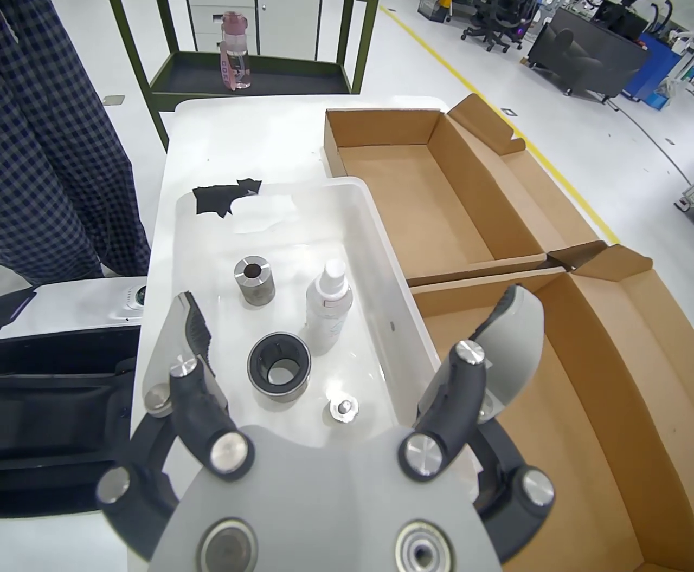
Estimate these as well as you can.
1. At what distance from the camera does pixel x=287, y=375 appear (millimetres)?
270
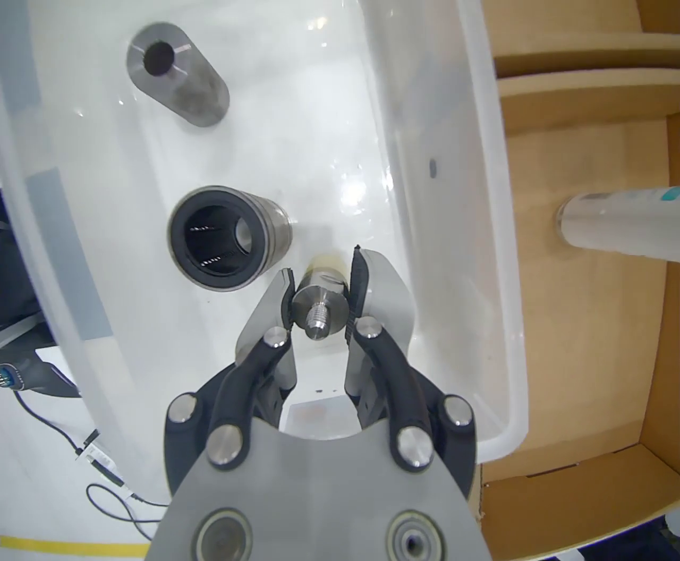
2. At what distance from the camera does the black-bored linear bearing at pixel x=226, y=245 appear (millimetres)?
166
